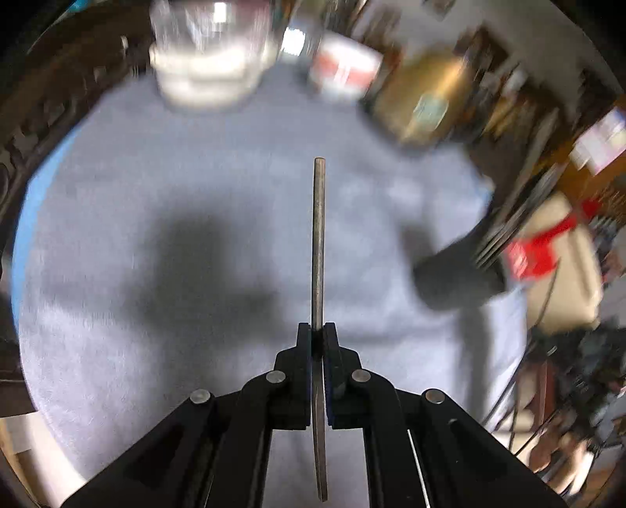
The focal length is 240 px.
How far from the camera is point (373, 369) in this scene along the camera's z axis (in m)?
0.211

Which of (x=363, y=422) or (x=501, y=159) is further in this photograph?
(x=501, y=159)

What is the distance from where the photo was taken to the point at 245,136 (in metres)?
0.255

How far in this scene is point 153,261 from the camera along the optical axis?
0.566 ft

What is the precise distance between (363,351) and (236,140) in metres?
0.273

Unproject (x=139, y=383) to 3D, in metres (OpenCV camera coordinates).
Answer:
(-0.134, 0.090, 0.135)

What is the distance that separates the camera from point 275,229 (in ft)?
0.740

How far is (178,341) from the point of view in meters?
0.161

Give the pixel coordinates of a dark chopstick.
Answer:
(319, 235)

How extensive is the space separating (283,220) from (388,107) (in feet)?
0.902

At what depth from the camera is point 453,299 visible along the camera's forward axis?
224 mm

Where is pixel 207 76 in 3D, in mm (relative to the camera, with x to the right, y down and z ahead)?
(-105, -194, 167)

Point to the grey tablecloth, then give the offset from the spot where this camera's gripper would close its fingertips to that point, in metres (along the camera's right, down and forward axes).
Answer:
(196, 176), offset (-0.118, -0.129, 0.084)

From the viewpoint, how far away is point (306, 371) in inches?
3.34

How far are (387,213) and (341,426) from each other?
26.8 cm

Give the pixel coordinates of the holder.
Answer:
(454,274)

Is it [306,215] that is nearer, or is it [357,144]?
[306,215]

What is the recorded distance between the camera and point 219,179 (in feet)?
0.730

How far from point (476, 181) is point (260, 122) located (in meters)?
0.533

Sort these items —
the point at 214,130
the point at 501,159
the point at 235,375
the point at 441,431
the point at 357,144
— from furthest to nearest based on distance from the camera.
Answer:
1. the point at 501,159
2. the point at 357,144
3. the point at 214,130
4. the point at 235,375
5. the point at 441,431
